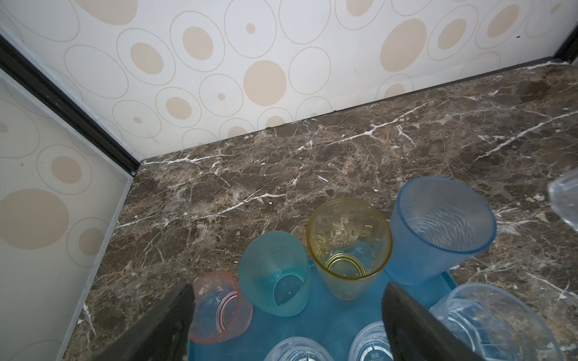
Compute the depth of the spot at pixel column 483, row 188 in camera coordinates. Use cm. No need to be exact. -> 35 centimetres
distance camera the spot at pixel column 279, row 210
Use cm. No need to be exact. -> 40 centimetres
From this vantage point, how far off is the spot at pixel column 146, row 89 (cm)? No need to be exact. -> 47 centimetres
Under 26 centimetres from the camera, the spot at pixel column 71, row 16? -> No
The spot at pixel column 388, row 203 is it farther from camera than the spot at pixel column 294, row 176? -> No
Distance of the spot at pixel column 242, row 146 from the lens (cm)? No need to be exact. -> 53 centimetres
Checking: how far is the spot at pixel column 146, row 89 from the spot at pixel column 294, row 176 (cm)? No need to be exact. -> 39 centimetres
